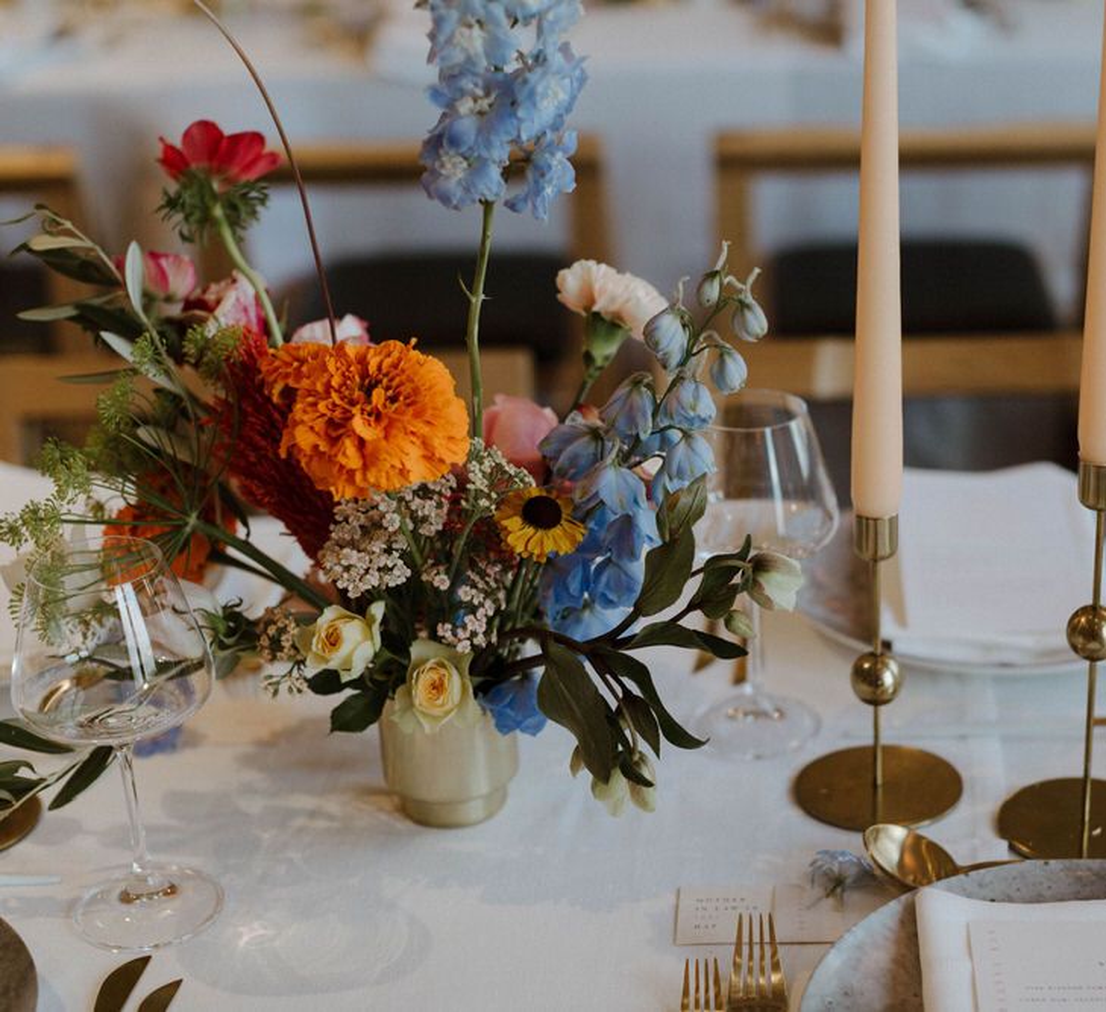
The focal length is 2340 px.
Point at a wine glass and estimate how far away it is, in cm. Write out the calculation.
Position in the image: (116, 698)
Opposite edges: (91, 540), (155, 947)
Size in the image = √((155 − 91)² + (947 − 540)²) = 412 px
True size ≈ 20.2 cm
Depth = focal length × true size / size in the image = 2340 × 20.2 / 412 = 114.7 cm
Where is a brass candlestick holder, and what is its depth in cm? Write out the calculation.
Position in the image: (877, 765)
Opposite edges: (877, 519), (877, 820)
Size in the image = 820 − 519 = 301 px
True size ≈ 16.4 cm
Depth = focal length × true size / size in the image = 2340 × 16.4 / 301 = 127.5 cm
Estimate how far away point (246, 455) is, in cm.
118.3
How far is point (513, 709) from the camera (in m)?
1.214
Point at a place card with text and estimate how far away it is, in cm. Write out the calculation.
Position in the image: (716, 912)
Opposite edges: (677, 926), (771, 892)
Size in the image = √((771 − 677)² + (926 − 892)²) = 100 px
True size ≈ 5.1 cm
Depth = focal length × true size / size in the image = 2340 × 5.1 / 100 = 119.3 cm
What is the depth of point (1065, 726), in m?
1.333
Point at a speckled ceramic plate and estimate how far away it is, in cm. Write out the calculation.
Position in the image: (853, 613)
Opposite edges: (804, 574), (1080, 668)
Size in the image = √((1080 − 804)² + (668 − 574)²) = 292 px
True size ≈ 18.1 cm
Depth = focal length × true size / size in the image = 2340 × 18.1 / 292 = 145.0 cm
